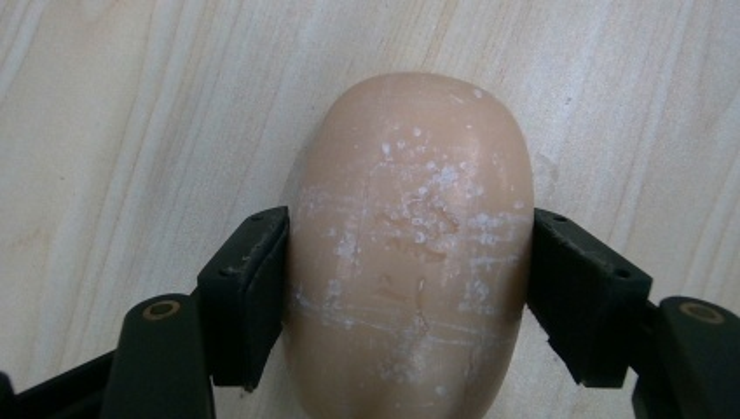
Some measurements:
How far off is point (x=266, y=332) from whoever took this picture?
approx. 0.077 meters
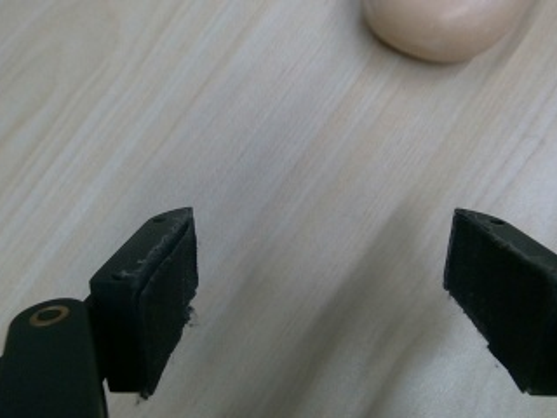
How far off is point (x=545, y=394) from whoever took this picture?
approx. 0.069 meters
